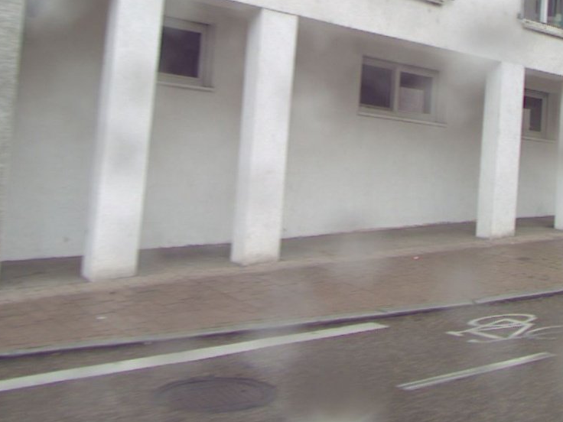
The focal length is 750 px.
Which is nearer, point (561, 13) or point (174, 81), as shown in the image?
point (174, 81)

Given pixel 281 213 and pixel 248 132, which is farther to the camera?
pixel 281 213

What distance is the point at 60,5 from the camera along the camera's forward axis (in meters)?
9.34

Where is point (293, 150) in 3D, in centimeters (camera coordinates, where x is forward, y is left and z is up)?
(1149, -17, 89)

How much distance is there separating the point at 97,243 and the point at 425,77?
726 centimetres

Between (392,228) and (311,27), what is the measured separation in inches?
134

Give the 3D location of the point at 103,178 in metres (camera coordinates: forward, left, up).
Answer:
(8.25, 1.95, 0.35)

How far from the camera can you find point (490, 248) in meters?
10.0

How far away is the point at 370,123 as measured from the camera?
1229 cm

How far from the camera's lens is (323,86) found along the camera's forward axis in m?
11.7

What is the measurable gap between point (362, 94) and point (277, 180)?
11.7 ft

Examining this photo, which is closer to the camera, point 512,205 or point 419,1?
point 419,1

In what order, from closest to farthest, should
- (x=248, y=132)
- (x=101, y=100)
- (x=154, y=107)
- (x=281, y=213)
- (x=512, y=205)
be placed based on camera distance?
(x=101, y=100) → (x=248, y=132) → (x=154, y=107) → (x=281, y=213) → (x=512, y=205)

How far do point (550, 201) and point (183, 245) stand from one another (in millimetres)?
6422

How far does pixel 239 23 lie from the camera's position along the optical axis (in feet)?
35.3

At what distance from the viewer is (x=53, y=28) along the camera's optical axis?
9.35 meters

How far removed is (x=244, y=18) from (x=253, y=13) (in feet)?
5.61

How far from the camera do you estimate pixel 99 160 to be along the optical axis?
8216 mm

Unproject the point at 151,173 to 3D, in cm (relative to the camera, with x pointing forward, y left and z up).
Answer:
(1024, 176, 49)

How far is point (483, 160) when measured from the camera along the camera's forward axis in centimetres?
1172

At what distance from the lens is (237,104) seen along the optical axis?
35.9 feet

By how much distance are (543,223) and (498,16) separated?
331cm

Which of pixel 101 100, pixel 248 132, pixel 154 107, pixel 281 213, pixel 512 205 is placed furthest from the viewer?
pixel 512 205
